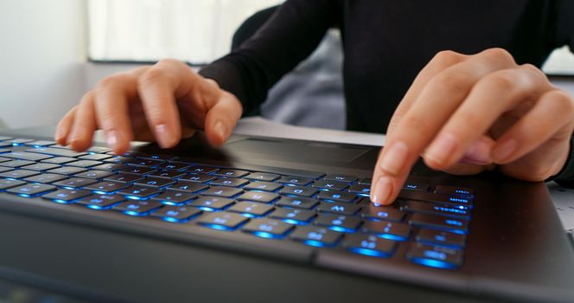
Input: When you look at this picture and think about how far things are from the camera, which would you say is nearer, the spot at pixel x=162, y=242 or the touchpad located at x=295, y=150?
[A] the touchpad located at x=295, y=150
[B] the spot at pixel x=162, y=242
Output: B
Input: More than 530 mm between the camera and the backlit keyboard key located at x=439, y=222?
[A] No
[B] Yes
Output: A
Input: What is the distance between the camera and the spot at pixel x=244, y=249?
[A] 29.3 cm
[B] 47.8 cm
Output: A
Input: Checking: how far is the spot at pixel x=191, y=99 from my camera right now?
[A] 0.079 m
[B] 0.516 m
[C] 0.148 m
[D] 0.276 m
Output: B
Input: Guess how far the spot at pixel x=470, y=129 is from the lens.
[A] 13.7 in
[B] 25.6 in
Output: A
